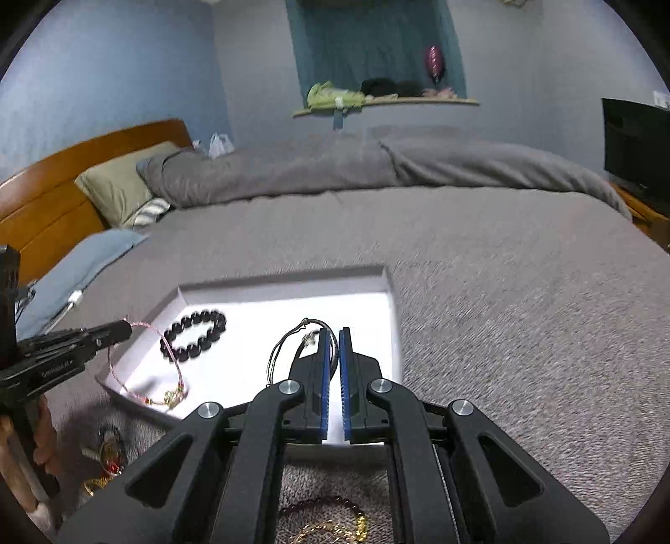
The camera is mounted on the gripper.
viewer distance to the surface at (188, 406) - 18.4cm
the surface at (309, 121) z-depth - 196.8cm
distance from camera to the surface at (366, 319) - 24.8cm
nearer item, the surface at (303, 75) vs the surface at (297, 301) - The surface at (297, 301)
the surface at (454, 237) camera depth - 36.1cm
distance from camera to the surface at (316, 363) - 9.4cm
